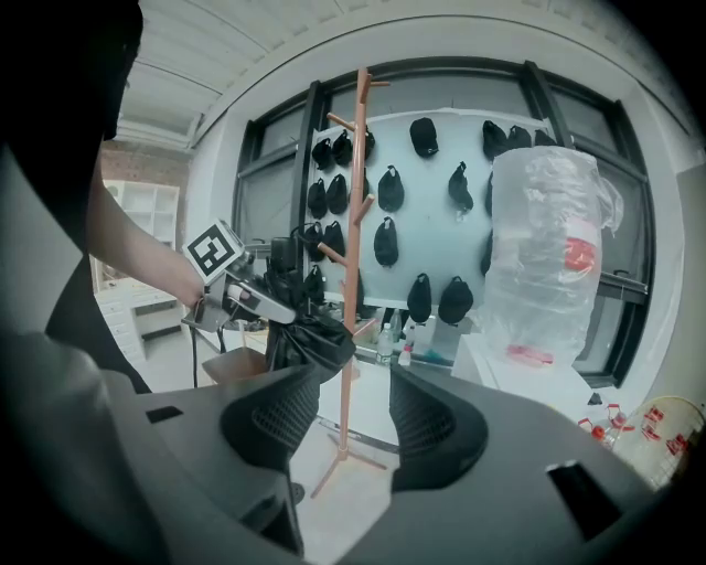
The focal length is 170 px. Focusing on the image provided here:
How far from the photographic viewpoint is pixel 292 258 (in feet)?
0.838

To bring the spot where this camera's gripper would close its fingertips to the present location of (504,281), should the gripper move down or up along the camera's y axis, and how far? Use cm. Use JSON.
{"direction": "up", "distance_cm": 5.8}

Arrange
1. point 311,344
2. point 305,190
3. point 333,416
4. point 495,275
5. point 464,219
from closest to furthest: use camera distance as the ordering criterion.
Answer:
point 311,344 < point 495,275 < point 464,219 < point 333,416 < point 305,190

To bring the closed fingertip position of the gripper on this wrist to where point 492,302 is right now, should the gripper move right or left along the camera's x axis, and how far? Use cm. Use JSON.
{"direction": "right", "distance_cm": 34.1}

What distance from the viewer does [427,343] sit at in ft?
3.501

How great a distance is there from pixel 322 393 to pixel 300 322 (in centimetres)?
83.2

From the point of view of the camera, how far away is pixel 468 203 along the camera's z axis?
2.186 feet

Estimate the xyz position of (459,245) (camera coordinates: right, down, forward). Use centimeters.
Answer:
(55.5, -20.5, 78.3)

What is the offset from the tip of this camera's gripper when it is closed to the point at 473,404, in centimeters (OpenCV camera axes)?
(5.6, -0.4, -5.6)

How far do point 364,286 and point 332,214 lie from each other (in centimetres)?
52.4

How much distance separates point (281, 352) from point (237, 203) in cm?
180.1

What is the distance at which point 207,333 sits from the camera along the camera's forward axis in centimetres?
148.6

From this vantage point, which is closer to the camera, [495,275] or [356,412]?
[495,275]

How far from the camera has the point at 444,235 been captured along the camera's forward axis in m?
0.809

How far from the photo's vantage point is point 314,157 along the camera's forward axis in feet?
3.233

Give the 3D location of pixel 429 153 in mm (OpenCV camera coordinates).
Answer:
(422, -728, 745)

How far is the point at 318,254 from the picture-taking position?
3.660ft

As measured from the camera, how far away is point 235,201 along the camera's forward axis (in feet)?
4.535

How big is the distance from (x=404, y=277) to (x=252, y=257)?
32.12 inches

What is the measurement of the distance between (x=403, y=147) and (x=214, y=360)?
1.758m

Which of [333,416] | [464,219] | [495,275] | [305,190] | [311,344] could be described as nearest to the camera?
[311,344]

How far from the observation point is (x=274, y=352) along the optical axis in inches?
10.15

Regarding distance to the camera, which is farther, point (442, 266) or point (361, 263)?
point (361, 263)

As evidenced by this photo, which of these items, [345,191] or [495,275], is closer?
[495,275]

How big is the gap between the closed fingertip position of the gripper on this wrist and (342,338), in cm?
20.1

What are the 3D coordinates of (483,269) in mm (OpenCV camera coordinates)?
(669, -75, 733)

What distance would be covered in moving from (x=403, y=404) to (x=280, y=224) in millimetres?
1354
